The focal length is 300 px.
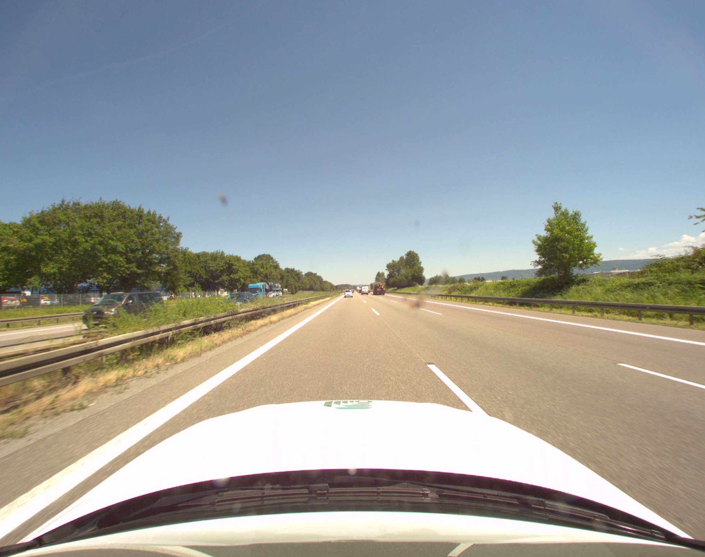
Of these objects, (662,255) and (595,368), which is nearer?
(595,368)

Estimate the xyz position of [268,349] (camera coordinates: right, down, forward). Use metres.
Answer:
(-2.22, 1.84, 7.70)

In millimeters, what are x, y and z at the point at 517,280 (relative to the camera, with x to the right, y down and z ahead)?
(17217, 291, 32029)

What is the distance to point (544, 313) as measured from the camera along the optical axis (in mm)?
17483

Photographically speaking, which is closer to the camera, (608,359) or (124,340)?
(124,340)

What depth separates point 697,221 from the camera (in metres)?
22.7

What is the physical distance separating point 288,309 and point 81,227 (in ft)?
131

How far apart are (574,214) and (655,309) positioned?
14754mm

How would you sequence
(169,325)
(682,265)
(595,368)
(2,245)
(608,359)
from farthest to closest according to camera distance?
(2,245)
(682,265)
(169,325)
(608,359)
(595,368)

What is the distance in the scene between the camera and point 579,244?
24.5 m

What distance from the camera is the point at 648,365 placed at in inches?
230

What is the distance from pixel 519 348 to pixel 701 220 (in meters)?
27.2

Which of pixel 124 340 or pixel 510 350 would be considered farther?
pixel 510 350

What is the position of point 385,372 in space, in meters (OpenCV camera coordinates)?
(0.57, 1.69, 5.39)

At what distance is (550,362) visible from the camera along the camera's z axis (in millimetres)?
6149

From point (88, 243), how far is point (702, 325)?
198 ft

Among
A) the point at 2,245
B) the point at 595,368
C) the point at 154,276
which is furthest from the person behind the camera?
the point at 154,276

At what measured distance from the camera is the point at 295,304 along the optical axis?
83.3 ft

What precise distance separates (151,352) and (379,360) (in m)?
5.41

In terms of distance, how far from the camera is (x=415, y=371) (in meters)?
5.53

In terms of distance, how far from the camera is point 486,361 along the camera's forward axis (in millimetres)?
6205

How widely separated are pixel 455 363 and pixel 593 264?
2351 centimetres

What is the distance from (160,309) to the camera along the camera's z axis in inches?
332
